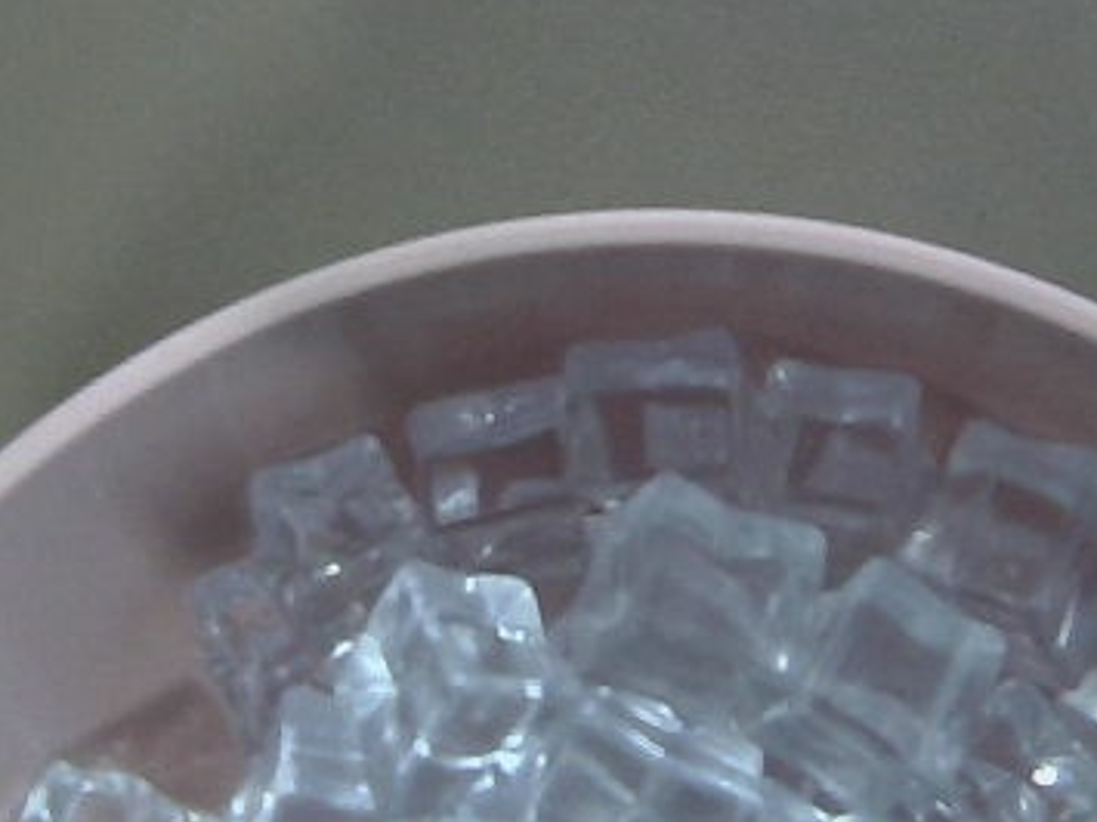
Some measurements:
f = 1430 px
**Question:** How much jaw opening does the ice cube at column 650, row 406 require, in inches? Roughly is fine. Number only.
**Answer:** 1

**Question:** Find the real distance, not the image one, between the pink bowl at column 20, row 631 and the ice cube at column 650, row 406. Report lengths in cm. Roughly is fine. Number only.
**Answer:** 8

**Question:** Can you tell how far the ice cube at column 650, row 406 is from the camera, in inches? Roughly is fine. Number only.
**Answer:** 7

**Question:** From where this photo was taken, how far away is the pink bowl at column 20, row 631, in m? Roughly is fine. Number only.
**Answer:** 0.16

